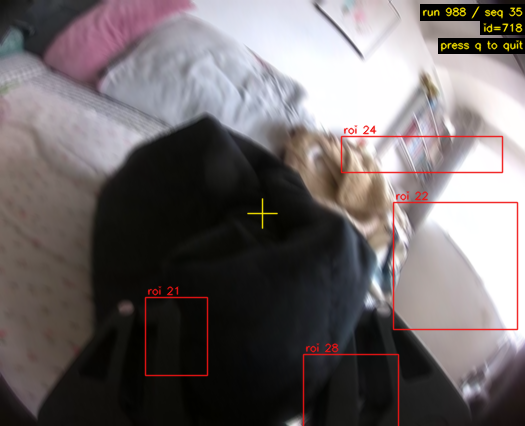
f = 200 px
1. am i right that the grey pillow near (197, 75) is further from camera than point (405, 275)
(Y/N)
N
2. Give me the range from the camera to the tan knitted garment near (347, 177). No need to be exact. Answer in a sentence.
The distance from the camera to the tan knitted garment near (347, 177) is 78 cm.
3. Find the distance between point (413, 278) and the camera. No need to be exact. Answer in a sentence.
From the viewpoint of this photo, point (413, 278) is 172 cm away.
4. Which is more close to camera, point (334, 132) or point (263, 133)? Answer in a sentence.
Of point (334, 132) and point (263, 133), the shallower in depth is point (263, 133).
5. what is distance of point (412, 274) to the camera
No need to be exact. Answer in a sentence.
In this image, the depth of point (412, 274) is roughly 176 cm.
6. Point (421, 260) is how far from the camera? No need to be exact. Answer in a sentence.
By my estimate, point (421, 260) is 170 cm from the camera.
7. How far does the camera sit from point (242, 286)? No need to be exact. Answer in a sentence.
The camera is separated from point (242, 286) by 7 cm.
